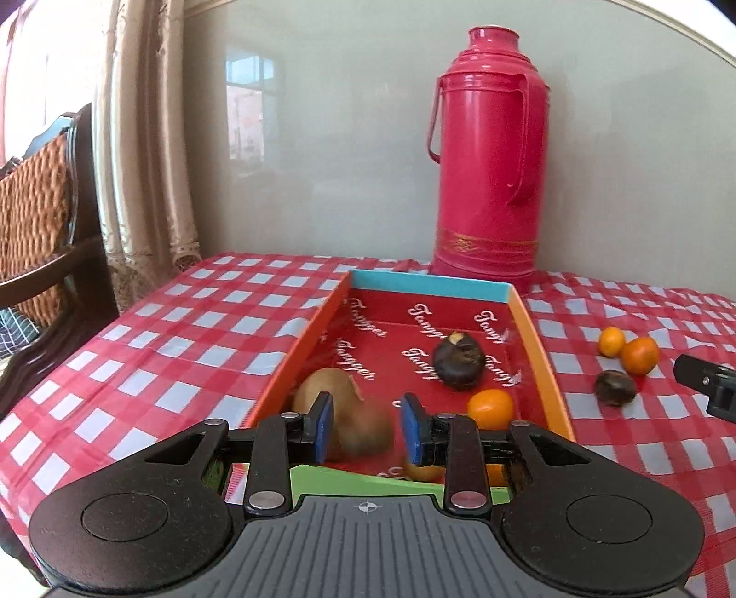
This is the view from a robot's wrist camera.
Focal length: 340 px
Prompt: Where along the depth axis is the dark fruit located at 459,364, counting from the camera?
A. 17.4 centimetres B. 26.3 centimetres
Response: B.

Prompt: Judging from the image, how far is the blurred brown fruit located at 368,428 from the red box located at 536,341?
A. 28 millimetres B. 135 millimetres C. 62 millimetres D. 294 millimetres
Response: B.

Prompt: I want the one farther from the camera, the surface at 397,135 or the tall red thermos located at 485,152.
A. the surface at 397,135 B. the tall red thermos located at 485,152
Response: A.

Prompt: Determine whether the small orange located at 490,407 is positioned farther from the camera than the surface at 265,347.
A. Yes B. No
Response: B.

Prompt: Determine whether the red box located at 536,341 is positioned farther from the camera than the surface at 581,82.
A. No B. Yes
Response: A.

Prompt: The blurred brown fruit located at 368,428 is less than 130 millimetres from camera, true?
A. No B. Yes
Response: A.

